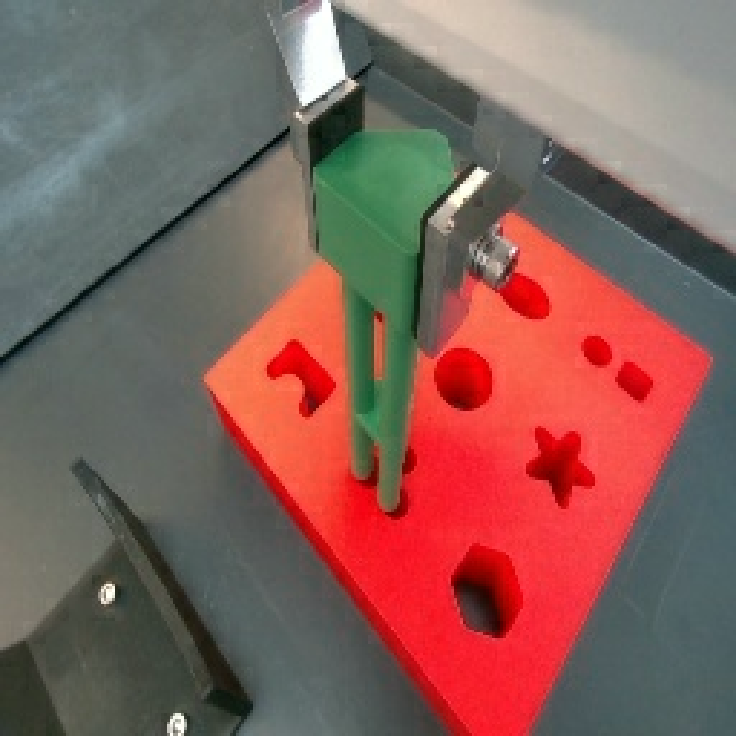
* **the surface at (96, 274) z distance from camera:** 388 mm.
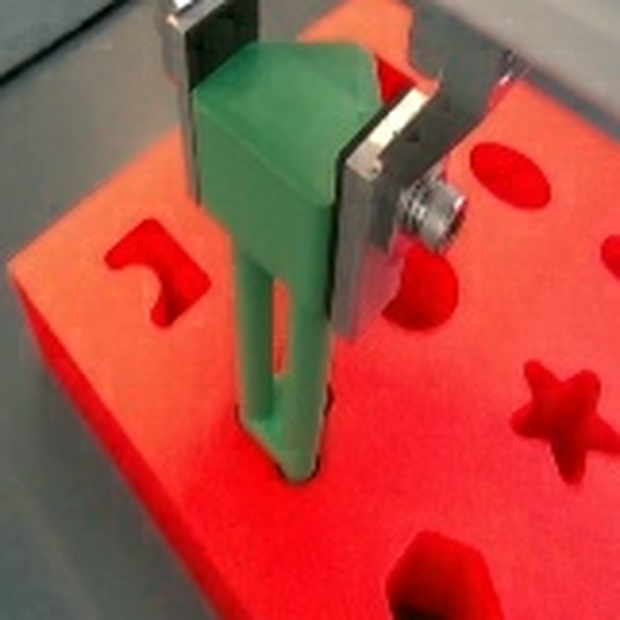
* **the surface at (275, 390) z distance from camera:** 195 mm.
